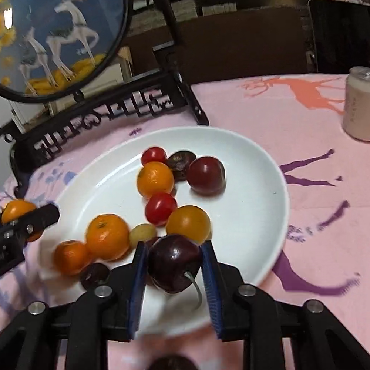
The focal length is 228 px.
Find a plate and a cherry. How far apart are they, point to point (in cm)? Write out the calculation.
Plate: at (253, 156), depth ~ 22.6 cm
Cherry: at (175, 262), depth ~ 11.1 cm
Offset across the image ~ 10.8 cm
Depth offset = 22.6 - 11.1 = 11.5 cm
Distance = sqrt(offset across the image**2 + depth offset**2) = sqrt(10.8**2 + 11.5**2) = 15.8 cm
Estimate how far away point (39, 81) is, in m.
0.314
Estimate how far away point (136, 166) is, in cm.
30.1
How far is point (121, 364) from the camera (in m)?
0.138
